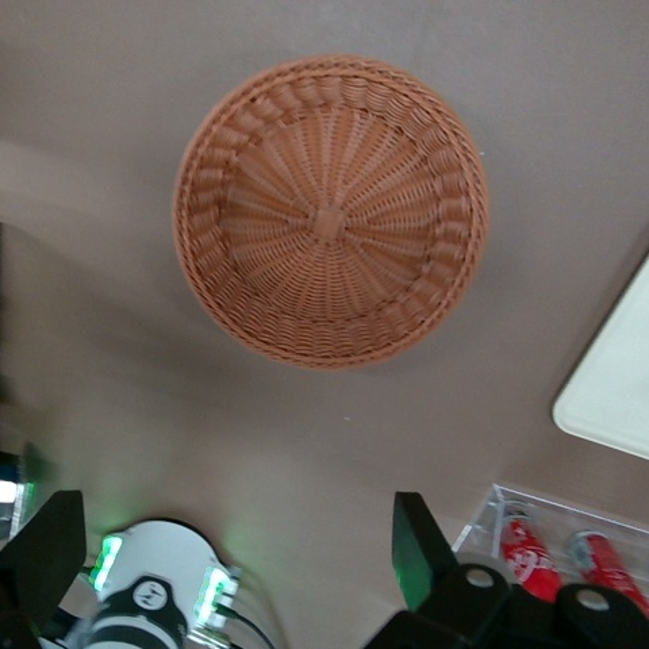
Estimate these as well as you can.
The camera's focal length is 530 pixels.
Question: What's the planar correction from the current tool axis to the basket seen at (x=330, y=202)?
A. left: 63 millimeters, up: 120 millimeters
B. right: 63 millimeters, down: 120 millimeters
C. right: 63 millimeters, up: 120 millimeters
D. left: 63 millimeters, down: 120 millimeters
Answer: C. right: 63 millimeters, up: 120 millimeters

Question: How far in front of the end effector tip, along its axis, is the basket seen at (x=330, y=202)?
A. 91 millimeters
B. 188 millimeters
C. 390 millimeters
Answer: C. 390 millimeters

